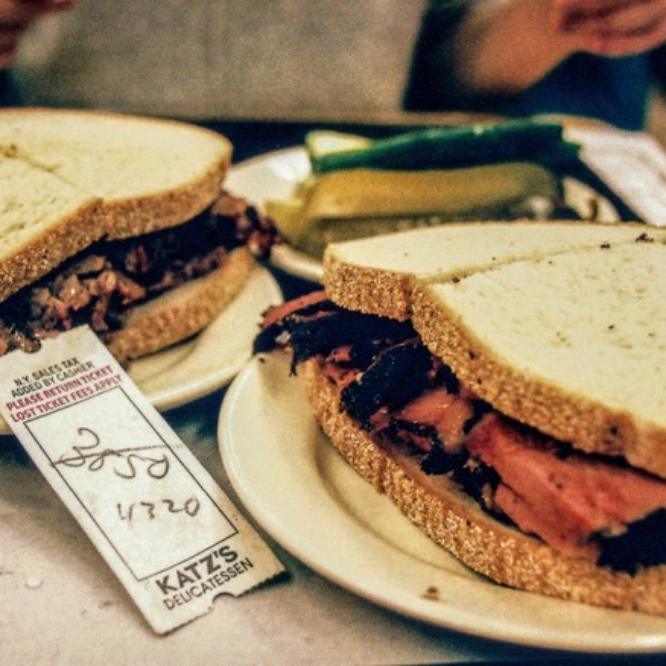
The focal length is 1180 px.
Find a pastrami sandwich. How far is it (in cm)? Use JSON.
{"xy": [561, 406], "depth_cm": 30.5}
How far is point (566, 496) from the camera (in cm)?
29.9
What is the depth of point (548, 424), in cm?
30.8
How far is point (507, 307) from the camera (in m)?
0.345
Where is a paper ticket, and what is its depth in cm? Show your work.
Location: (128, 479)
Edge pixels: (19, 352), (234, 595)
Apparent size = √((234 − 19)² + (595 − 352)²) = 324 px
Actual size ≈ 9.2 cm
Distance = focal length × actual size / apparent size = 1180 × 9.2 / 324 = 33.5 cm
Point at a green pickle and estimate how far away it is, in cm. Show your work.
Location: (421, 181)
Edge pixels: (266, 206), (577, 154)
Apparent size = √((577 − 266)² + (206 − 154)²) = 315 px
Actual size ≈ 13.3 cm
Distance = focal length × actual size / apparent size = 1180 × 13.3 / 315 = 49.8 cm
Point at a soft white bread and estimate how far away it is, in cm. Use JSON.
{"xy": [531, 552], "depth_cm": 31.0}
